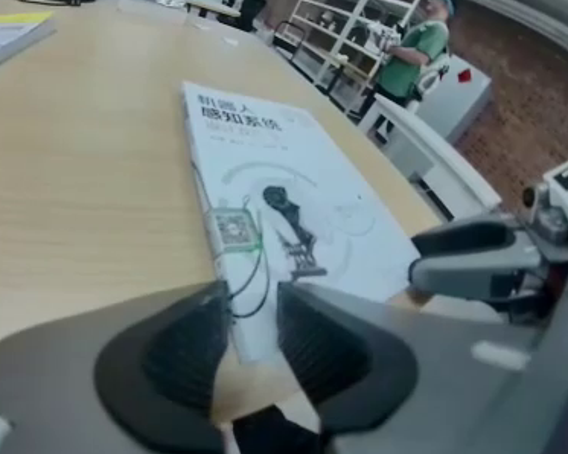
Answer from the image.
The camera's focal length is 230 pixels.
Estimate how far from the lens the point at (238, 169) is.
About 166 mm.

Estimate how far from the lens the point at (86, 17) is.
About 216 mm.

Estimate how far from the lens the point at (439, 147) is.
About 963 mm.

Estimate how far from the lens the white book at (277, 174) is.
About 183 mm.

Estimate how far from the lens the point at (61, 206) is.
About 95 mm.

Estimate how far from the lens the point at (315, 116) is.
About 366 mm.

